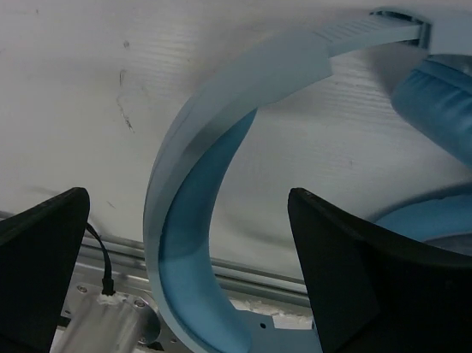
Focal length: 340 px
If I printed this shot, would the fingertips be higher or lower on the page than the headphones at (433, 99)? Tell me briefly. The fingertips are lower in the shot.
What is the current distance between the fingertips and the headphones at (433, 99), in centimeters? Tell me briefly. The headphones at (433, 99) is located 10.6 cm from the end effector's fingertips.
